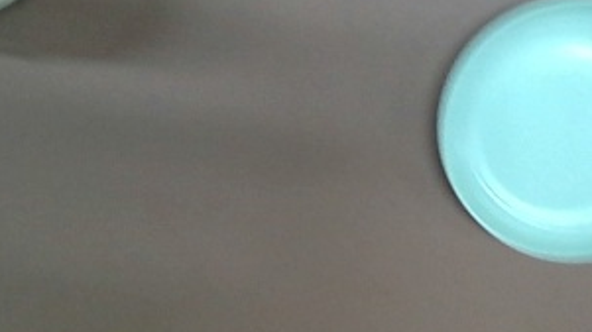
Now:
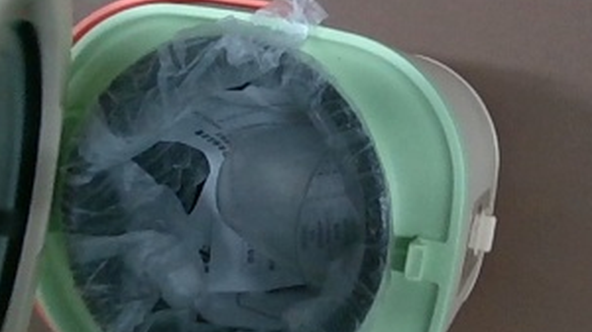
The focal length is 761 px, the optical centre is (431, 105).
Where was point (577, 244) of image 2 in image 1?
out of view
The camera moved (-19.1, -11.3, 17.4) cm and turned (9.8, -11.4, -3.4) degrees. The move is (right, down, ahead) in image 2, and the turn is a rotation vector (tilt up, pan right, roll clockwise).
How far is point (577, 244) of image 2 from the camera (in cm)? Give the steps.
Match in image 1: out of view, so can't triangulate
Depth ≈ 43.0 cm
